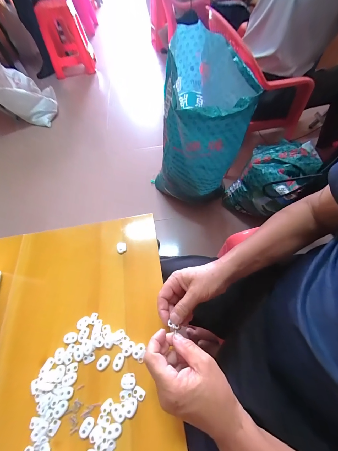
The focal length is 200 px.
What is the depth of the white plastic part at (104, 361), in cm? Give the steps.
Opposite edges: (109, 356), (97, 369)
Actual size: about 2.9 cm
Size in the image = sqrt((109 - 97)^2 + (369 - 356)^2) = 18 px
Distance = focal length * actual size / size in the image = 200 * 2.9 / 18 = 32.2 cm
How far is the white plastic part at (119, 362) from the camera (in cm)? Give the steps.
Opposite edges: (121, 353), (115, 371)
Actual size: about 3.1 cm
Size in the image = sqrt((121 - 115)^2 + (371 - 353)^2) = 19 px
Distance = focal length * actual size / size in the image = 200 * 3.1 / 19 = 32.6 cm
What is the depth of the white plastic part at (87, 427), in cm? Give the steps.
Opposite edges: (92, 417), (80, 438)
Actual size: about 3.4 cm
Size in the image = sqrt((92 - 80)^2 + (438 - 417)^2) = 24 px
Distance = focal length * actual size / size in the image = 200 * 3.4 / 24 = 28.3 cm
